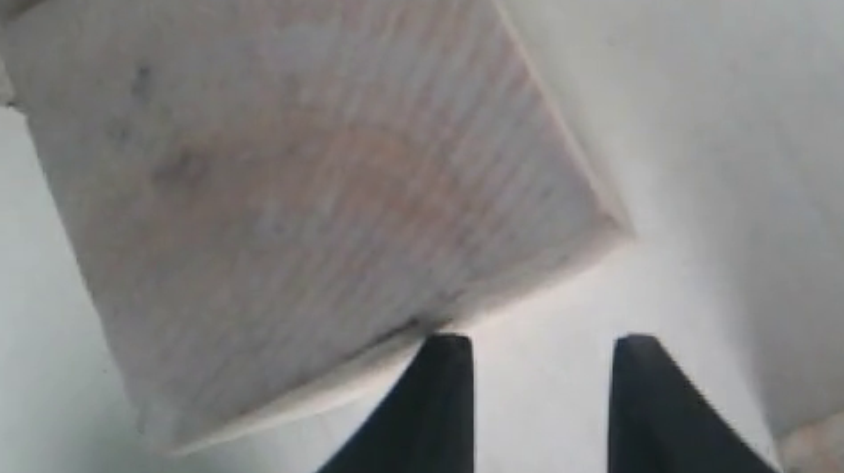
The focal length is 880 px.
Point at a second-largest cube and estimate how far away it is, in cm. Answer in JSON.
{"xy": [312, 157], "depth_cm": 10.3}
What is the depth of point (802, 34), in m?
0.154
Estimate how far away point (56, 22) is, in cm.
11.3
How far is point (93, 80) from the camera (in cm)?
11.1
